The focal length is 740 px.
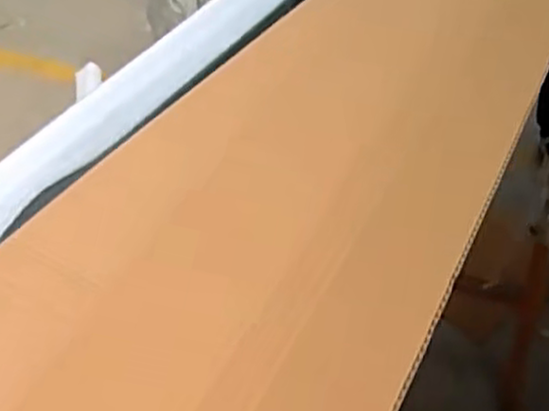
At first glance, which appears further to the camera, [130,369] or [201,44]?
[201,44]

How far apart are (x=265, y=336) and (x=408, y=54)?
21.68 inches

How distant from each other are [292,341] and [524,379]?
1158 mm

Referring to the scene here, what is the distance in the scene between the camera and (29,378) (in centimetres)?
71.1

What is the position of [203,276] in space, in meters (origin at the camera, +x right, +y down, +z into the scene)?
(-0.074, 0.074, 0.789)

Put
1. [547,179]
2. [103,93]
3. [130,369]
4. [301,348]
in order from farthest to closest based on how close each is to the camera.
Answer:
[547,179] > [103,93] > [130,369] > [301,348]

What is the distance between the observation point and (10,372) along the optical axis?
71.2 cm

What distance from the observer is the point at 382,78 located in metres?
0.98

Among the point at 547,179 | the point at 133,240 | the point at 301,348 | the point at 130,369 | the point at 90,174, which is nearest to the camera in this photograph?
the point at 301,348

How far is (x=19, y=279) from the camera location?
0.78m

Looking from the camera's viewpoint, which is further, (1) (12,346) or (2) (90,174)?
(2) (90,174)

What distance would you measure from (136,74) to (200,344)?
0.51 meters

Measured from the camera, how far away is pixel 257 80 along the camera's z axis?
103.6 cm

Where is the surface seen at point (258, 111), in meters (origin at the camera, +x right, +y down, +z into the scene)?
(-0.020, -0.125, 0.979)

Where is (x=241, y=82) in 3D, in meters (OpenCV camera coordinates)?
(-0.045, -0.172, 1.036)

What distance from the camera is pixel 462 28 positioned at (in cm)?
104.2

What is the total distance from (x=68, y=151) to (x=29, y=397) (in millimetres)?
357

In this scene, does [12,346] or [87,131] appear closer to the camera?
[12,346]

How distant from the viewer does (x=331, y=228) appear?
2.433 feet

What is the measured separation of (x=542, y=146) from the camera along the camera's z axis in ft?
3.97

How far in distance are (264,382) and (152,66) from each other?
0.65 m

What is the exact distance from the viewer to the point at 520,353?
60.75 inches

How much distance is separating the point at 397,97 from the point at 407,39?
0.502 ft
